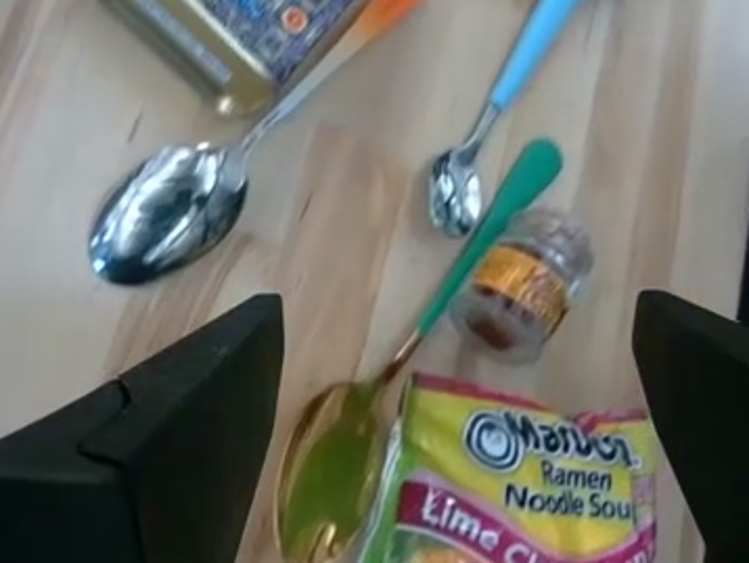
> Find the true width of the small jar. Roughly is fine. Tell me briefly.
Looks like 37 mm.
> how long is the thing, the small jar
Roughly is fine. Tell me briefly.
Around 59 mm long.
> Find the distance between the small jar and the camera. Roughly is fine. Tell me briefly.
Roughly 251 mm.
